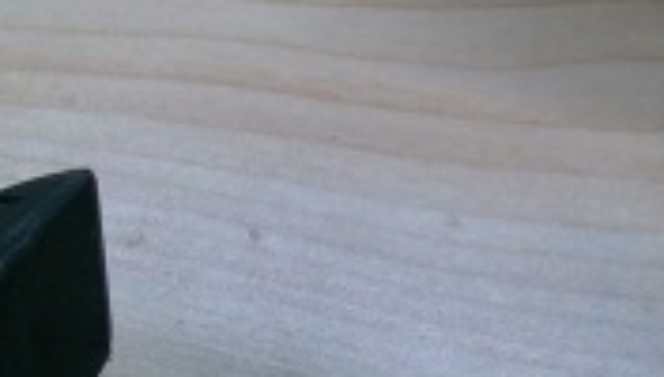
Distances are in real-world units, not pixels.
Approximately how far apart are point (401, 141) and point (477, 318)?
36 millimetres

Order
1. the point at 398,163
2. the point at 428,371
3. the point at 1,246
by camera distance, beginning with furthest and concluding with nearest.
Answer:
the point at 398,163
the point at 428,371
the point at 1,246

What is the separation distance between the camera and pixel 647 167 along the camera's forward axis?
0.141 metres

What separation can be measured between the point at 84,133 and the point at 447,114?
0.215 ft

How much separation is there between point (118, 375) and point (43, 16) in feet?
0.259

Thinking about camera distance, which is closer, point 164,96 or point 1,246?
point 1,246

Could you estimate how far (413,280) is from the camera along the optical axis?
132 millimetres

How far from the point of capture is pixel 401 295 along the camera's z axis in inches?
5.14

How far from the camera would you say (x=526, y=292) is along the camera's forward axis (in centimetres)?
13.0

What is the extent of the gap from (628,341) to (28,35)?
12.5 centimetres

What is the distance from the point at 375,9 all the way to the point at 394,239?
0.173 ft

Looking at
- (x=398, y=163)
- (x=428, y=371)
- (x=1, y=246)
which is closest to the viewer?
(x=1, y=246)

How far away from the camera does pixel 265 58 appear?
158 millimetres

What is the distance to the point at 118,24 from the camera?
16.4 centimetres

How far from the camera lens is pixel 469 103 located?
0.151 metres

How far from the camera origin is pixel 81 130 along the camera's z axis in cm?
15.1

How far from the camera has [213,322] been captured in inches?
5.10

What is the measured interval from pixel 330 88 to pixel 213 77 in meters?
0.022

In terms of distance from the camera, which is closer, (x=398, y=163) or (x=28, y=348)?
(x=28, y=348)

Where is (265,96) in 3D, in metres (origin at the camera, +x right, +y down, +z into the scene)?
(-0.012, -0.017, 0.153)

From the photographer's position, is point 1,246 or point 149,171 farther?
point 149,171

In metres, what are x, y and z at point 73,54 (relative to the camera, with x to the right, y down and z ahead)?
(-0.050, -0.026, 0.161)

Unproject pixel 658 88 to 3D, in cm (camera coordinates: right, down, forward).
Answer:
(6.1, -1.9, 15.1)
